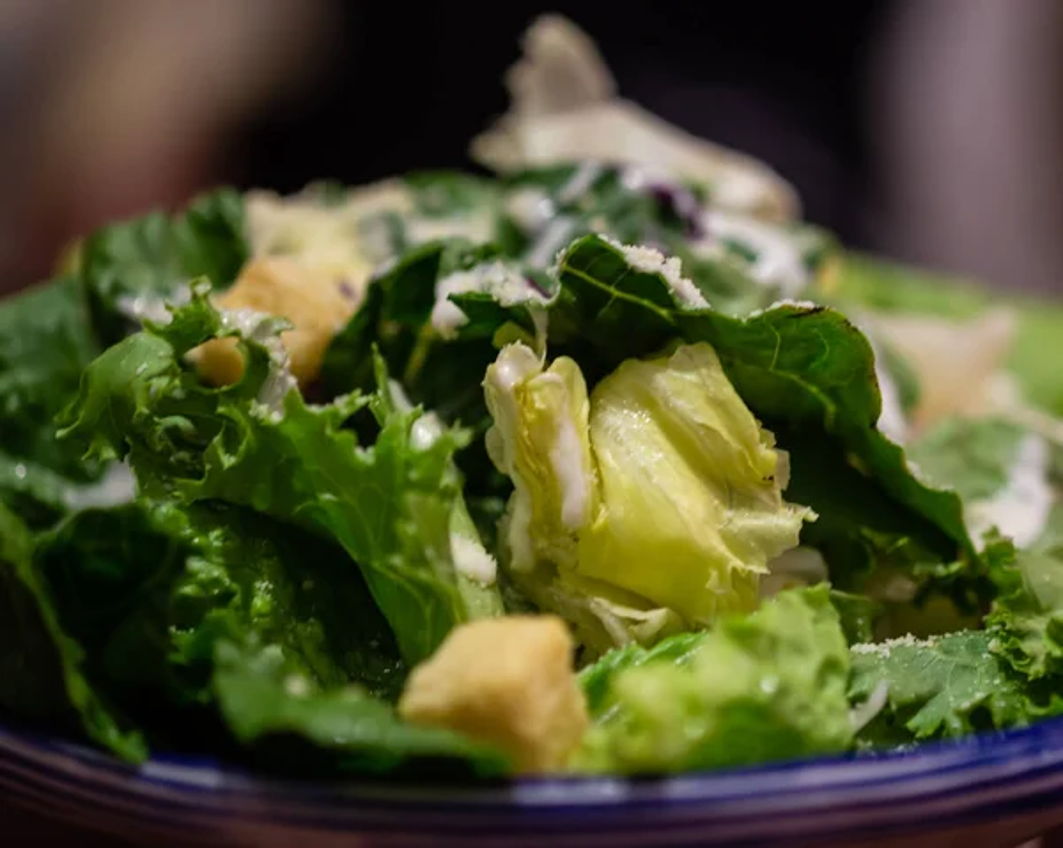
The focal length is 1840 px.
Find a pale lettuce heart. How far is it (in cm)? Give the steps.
Pixel: (638, 493)
Edge pixels: (486, 379), (759, 581)
Apparent span = √((759 − 486)² + (581 − 379)²) = 340 px
Real span ≈ 4.5 cm
Distance from the camera = focal length × real span / apparent span = 1840 × 4.5 / 340 = 24.4 cm
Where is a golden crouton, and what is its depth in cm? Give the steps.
Pixel: (504, 689)
Edge pixels: (415, 668), (585, 710)
Apparent span = √((585 − 415)² + (710 − 668)²) = 175 px
Real span ≈ 2.0 cm
Distance from the camera = focal length × real span / apparent span = 1840 × 2.0 / 175 = 21.0 cm
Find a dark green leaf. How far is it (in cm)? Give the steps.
Pixel: (328, 717)
Edge pixels: (215, 682), (498, 774)
Apparent span = √((498 − 215)² + (774 − 682)²) = 298 px
Real span ≈ 3.3 cm
Distance from the camera = focal length × real span / apparent span = 1840 × 3.3 / 298 = 20.4 cm
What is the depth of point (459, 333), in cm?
26.8
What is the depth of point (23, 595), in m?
0.217
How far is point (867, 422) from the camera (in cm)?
26.0
